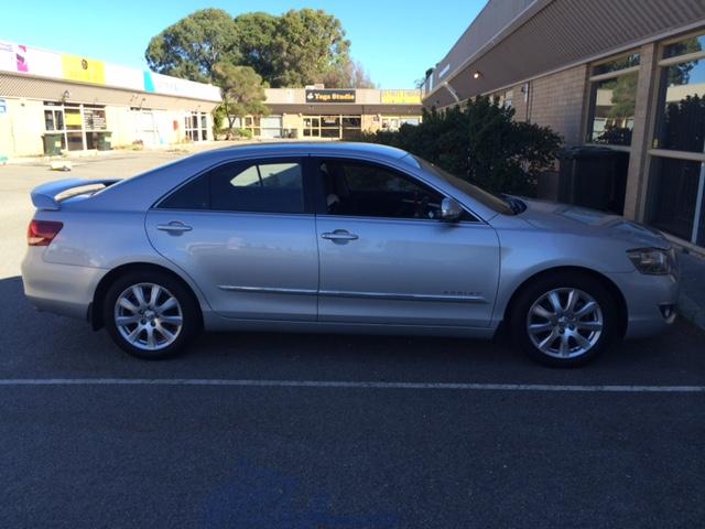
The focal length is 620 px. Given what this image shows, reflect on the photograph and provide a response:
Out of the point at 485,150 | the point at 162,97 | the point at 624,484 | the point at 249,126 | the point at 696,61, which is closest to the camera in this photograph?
the point at 624,484

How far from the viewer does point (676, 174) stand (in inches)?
329

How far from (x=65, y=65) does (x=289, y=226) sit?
3116 cm

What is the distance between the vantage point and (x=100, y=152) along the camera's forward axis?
34.2 metres

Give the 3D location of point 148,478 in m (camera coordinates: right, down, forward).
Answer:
(-1.04, 1.09, 3.18)

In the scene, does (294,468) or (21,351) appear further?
(21,351)

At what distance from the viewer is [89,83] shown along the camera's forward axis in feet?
109

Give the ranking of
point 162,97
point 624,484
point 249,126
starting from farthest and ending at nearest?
point 249,126, point 162,97, point 624,484

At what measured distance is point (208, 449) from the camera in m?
3.47

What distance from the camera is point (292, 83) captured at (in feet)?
261

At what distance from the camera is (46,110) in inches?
1211

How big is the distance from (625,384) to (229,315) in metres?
2.87

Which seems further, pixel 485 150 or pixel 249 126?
pixel 249 126

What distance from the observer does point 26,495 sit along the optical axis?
3.03 m

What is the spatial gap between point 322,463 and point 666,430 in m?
2.04

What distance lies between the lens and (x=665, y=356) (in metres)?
4.87

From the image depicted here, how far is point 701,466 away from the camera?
10.7 ft

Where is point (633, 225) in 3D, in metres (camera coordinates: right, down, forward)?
(2.28, -0.32, 5.07)

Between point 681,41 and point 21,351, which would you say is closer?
point 21,351

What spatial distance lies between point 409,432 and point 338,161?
6.94 feet

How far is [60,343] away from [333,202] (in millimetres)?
2576

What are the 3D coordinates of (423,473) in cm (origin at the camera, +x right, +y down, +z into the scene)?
(37, 108, 322)

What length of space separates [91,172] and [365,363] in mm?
20811
